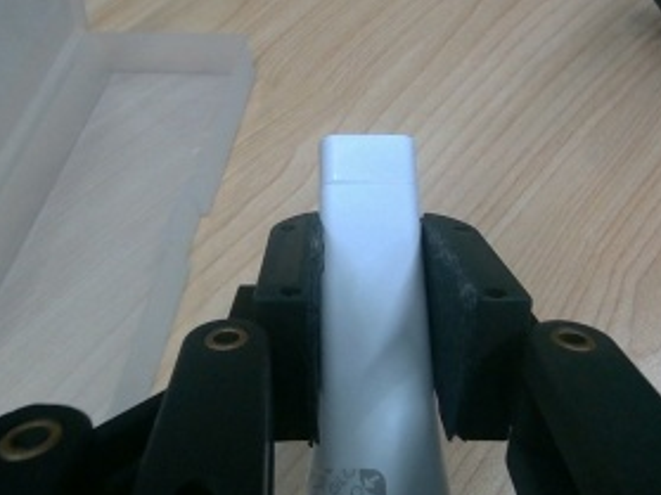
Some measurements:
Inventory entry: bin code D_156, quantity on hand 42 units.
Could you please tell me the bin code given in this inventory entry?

Bin code D_156

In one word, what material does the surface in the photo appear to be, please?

Wood

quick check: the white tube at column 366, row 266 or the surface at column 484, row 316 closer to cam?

the surface at column 484, row 316

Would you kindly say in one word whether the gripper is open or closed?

Closed

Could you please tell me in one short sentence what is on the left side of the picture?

It is a translucent plastic tray or box.

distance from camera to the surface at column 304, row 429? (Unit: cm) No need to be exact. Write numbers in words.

eight centimetres

